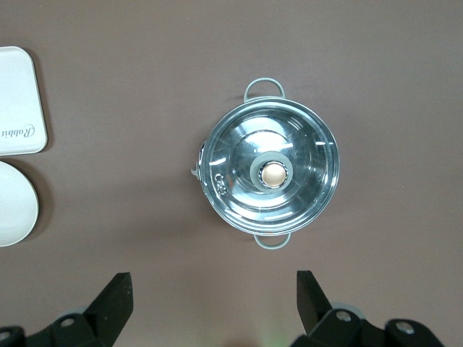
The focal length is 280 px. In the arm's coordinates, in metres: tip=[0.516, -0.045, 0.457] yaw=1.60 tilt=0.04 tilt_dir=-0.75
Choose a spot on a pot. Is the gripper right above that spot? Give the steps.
Pot: at (268, 169)
Spot straight below the gripper: (232, 174)
Gap right in the picture ~ 0.059 m
Gap up in the picture ~ 0.027 m
Picture right, in the arm's axes = (cos(yaw), sin(yaw)) = (cos(1.60), sin(1.60)) = (-0.029, 1.000)
Picture up, in the arm's axes = (-sin(yaw), cos(yaw)) = (-1.000, -0.029)
Move = gap right * picture right + gap up * picture up = 0.059 * (-0.029, 1.000) + 0.027 * (-1.000, -0.029) = (-0.029, 0.058) m
Goal = tip + move = (0.516, -0.045) + (-0.029, 0.058) = (0.487, 0.013) m
Length of the move = sqrt((-0.029)**2 + 0.058**2) = 0.065 m
Lined up (within 0.02 m)? 0.065 >= 0.02, so no
